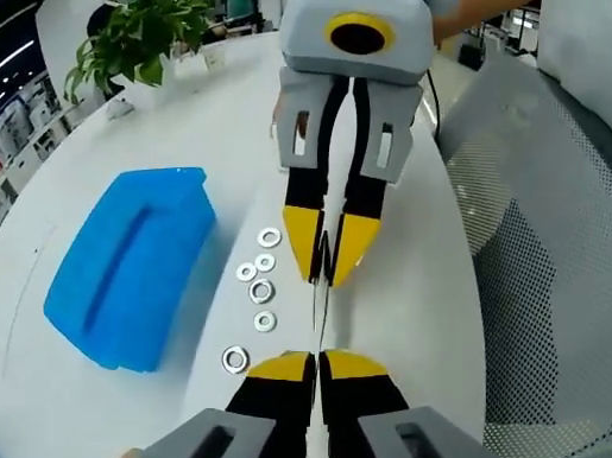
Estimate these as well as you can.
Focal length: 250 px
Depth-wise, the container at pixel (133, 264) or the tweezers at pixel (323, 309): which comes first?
the tweezers
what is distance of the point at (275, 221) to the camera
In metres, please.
0.222 m
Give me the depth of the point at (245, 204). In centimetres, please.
23.9 cm
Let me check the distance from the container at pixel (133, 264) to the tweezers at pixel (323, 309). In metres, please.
0.184 m
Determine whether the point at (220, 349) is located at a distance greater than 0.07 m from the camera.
yes
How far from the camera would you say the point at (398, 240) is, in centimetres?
19.9 cm
